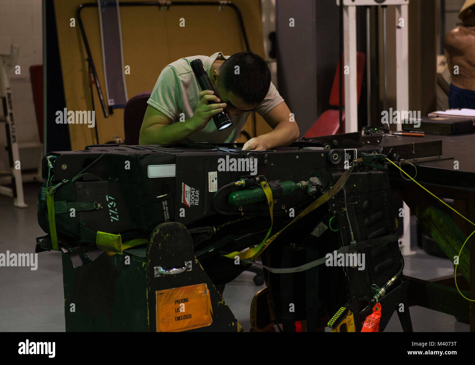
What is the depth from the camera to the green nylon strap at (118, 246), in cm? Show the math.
Edge pixels: (96, 234), (147, 242)
Actual size across the view ≈ 14.4 cm
Apparent size = √((147 - 96)² + (242 - 234)²) = 52 px
Focal length ≈ 2270 px
Depth = focal length · actual size / apparent size = 2270 · 14.4 / 52 = 628.6 cm
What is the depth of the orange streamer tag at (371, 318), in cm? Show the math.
Edge pixels: (379, 302), (369, 332)
Actual size across the view ≈ 9.0 cm
Apparent size = √((379 - 369)² + (332 - 302)²) = 32 px
Depth = focal length · actual size / apparent size = 2270 · 9.0 / 32 = 638.4 cm
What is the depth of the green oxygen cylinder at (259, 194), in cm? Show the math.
Edge pixels: (228, 201), (307, 183)
Actual size across the view ≈ 22.9 cm
Apparent size = √((307 - 228)² + (201 - 183)²) = 81 px
Depth = focal length · actual size / apparent size = 2270 · 22.9 / 81 = 641.8 cm
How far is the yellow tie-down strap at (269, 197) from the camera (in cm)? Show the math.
Edge pixels: (266, 180), (228, 258)
Actual size across the view ≈ 24.9 cm
Apparent size = √((266 - 228)² + (258 - 180)²) = 87 px
Depth = focal length · actual size / apparent size = 2270 · 24.9 / 87 = 649.7 cm
